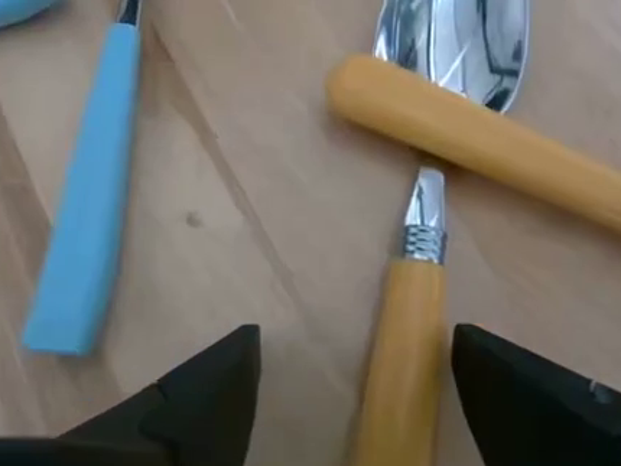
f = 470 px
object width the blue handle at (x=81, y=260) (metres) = 0.014
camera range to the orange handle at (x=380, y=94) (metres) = 0.119
